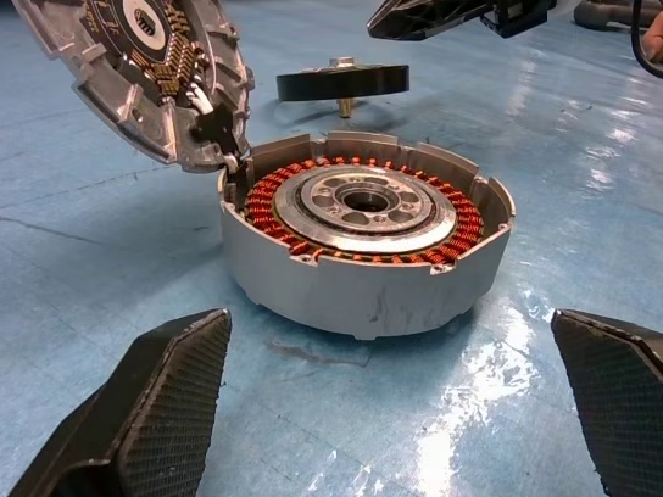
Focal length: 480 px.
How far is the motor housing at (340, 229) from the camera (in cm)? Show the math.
True size ≈ 8.4 cm
Edges: (221, 202), (498, 265)
Size in the image = √((498 - 221)² + (265 - 202)²) = 284 px
Depth = focal length × true size / size in the image = 480 × 8.4 / 284 = 14.2 cm
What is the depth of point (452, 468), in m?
0.113
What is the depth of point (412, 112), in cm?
32.8
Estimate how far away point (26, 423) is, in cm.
10.9
